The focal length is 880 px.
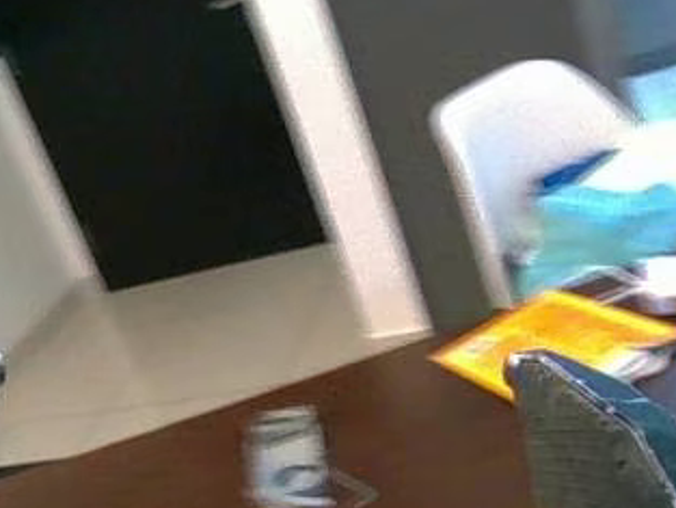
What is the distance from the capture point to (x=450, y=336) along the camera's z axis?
780mm

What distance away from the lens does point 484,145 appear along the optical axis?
127.7 centimetres

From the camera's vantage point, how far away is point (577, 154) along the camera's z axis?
134.5 centimetres

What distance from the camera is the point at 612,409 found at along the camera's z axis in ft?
0.31

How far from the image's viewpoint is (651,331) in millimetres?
686
